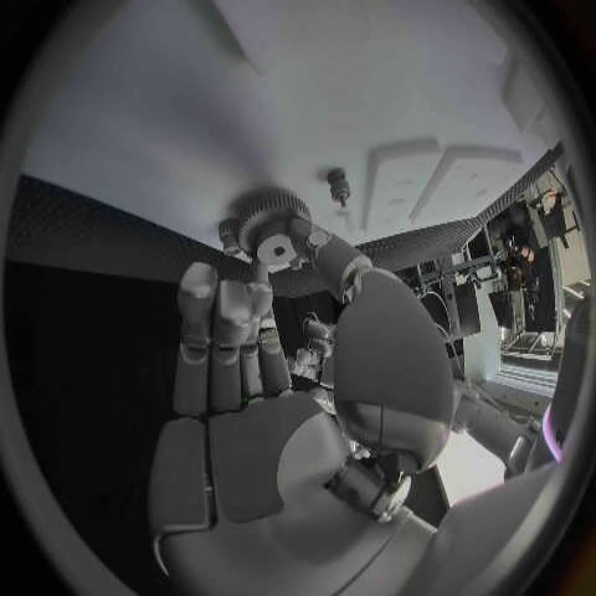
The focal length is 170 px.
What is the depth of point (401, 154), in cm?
8.0
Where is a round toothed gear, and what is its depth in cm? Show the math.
Pixel: (267, 214)
Opposite edges: (242, 247), (293, 194)
Size in pixels = sqrt((293 - 242)**2 + (247 - 194)**2) = 74 px
Real size ~ 5.2 cm
Distance = focal length * real size / size in pixels = 170 * 5.2 / 74 = 11.9 cm
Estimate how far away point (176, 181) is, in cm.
7.7
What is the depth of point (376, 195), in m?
0.12
